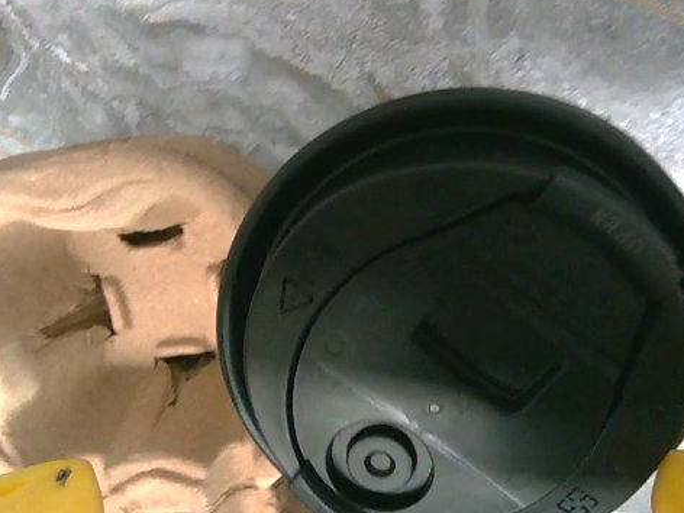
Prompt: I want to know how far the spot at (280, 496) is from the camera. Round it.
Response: Its depth is about 0.17 m.

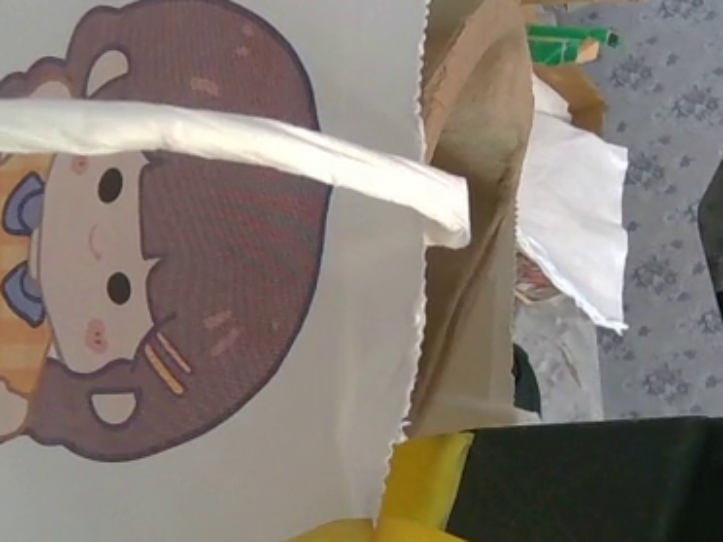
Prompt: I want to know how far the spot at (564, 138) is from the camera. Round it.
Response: Its depth is about 0.69 m.

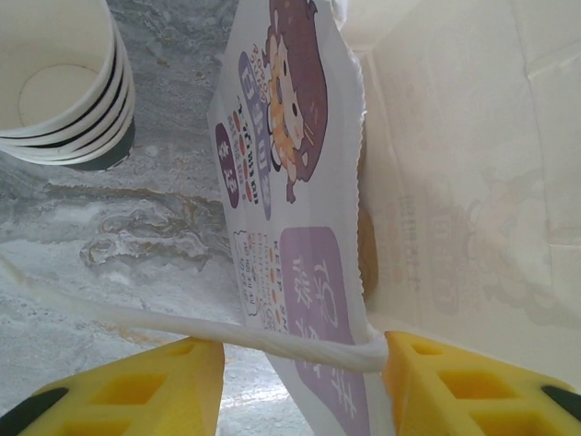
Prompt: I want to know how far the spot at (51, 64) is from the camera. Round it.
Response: Its depth is about 0.24 m.

